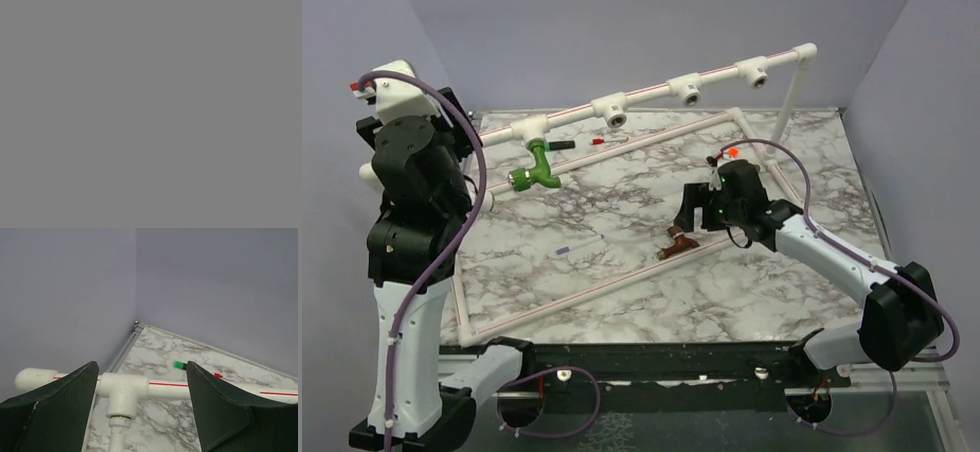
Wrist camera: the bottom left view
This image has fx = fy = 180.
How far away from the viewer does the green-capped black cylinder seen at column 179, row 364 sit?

71.5 centimeters

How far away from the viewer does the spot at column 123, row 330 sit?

77.8 centimeters

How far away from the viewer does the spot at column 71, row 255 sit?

36.4 centimeters

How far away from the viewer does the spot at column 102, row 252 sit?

45.8 centimeters

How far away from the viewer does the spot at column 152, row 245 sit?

60.3 centimeters

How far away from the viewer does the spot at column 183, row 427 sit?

58.3 centimeters

